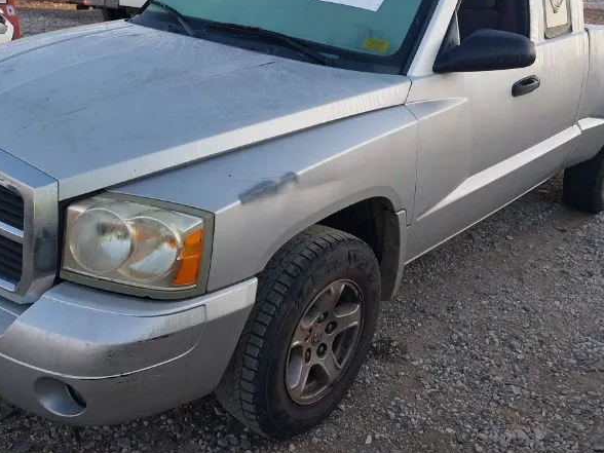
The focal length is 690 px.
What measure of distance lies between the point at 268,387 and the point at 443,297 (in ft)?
5.71

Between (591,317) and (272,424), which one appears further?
(591,317)

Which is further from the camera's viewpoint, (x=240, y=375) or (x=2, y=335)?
(x=240, y=375)

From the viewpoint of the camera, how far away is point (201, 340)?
2.03 meters

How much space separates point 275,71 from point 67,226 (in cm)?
112

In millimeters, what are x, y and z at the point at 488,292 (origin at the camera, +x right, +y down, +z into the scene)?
(1047, 368, 3943)

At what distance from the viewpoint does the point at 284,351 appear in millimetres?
2332

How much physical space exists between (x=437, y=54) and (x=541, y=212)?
267 centimetres

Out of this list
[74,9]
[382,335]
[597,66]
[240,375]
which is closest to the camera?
[240,375]

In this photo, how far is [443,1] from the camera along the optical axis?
2.93 m

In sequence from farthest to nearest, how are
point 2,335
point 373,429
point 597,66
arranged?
1. point 597,66
2. point 373,429
3. point 2,335

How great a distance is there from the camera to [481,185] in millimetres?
3378

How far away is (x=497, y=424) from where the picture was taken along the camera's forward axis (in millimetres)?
2863

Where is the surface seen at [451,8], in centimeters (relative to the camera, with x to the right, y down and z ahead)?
(64, -93, 294)

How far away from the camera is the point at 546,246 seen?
460 centimetres

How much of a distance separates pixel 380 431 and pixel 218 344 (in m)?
0.98

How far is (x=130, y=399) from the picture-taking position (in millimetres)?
1996

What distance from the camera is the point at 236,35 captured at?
10.00ft

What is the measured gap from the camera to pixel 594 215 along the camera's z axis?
16.8 feet

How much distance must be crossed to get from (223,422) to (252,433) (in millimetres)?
126

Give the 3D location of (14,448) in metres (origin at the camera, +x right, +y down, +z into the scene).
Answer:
(-1.03, 0.80, 2.45)

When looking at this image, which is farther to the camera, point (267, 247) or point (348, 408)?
point (348, 408)

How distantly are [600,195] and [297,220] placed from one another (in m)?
3.49
